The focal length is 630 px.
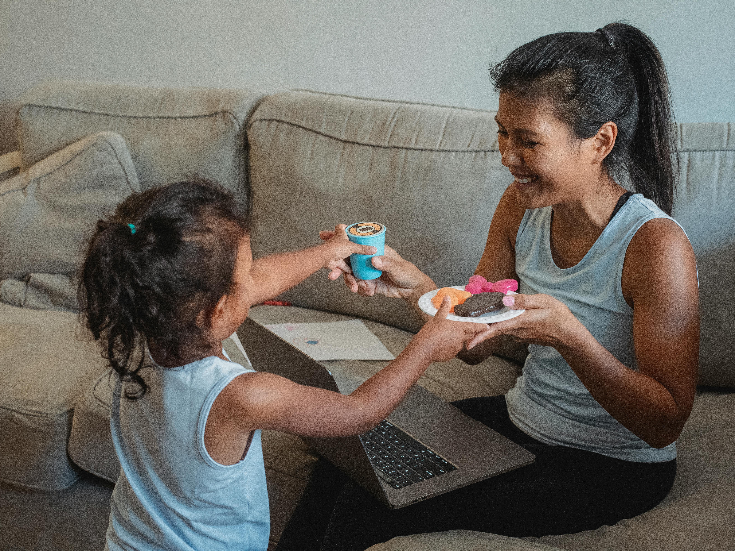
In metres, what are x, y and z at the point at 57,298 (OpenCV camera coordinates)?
(-1.00, 0.08, 2.01)

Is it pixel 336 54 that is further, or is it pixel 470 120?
pixel 336 54

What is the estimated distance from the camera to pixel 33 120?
2262 mm

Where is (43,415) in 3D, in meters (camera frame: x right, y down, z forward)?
(-0.78, 0.34, 1.50)

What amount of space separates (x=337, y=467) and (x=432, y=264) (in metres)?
0.68

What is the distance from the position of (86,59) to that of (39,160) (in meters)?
0.75

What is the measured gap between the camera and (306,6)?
229cm

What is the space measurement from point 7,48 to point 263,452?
2.52 m

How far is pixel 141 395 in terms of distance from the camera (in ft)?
3.06

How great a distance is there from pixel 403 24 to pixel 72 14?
5.01 ft

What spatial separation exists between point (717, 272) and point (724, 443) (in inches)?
14.8

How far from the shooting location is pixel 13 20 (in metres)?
2.81

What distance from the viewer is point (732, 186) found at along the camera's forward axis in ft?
4.59

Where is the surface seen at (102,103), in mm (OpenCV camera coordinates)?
(-941, -612, 2231)

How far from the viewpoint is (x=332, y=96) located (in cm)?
199

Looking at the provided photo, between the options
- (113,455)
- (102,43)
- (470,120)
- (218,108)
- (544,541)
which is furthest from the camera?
(102,43)

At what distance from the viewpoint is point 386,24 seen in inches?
86.3

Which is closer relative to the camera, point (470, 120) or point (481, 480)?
point (481, 480)

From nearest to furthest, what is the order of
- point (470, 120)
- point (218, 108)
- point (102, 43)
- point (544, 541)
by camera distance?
point (544, 541)
point (470, 120)
point (218, 108)
point (102, 43)

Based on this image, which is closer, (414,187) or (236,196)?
(414,187)

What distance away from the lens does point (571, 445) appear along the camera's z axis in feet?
3.87

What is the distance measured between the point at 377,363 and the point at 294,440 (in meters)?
0.35

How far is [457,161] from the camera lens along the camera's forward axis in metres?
1.68
